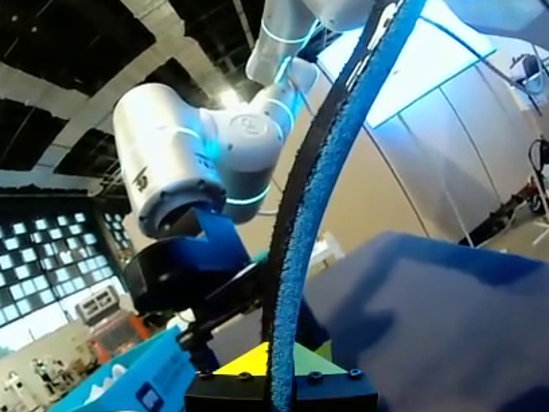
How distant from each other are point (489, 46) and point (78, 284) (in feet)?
27.438

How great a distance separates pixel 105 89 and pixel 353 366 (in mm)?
5692

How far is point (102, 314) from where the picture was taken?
9.715 ft

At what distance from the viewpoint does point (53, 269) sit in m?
5.456

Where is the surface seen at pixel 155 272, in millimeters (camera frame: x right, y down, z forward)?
(-77, 41, 167)

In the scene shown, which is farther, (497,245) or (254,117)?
(497,245)

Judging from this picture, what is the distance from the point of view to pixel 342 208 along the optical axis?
2117 millimetres

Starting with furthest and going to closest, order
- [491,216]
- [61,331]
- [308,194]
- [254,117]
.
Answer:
[61,331]
[491,216]
[254,117]
[308,194]

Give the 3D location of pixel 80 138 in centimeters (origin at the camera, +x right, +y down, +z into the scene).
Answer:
(-412.9, -155.9, 493.0)

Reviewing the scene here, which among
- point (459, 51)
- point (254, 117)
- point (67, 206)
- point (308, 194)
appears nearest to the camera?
point (308, 194)

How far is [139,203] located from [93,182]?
7882 mm

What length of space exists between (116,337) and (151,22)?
184.22 inches

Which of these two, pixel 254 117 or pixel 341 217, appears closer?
pixel 254 117

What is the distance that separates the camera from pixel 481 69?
5.935ft

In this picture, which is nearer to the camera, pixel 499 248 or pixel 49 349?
pixel 499 248

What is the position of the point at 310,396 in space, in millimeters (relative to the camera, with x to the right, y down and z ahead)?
(10, 52, 65)

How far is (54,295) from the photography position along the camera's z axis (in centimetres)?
519.0

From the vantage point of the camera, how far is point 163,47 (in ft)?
13.678

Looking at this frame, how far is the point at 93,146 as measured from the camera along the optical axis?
5434mm

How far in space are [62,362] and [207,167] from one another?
22.487 ft

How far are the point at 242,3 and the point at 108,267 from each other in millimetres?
6818

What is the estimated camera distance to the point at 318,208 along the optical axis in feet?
0.211

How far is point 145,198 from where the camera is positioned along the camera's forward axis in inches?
9.31
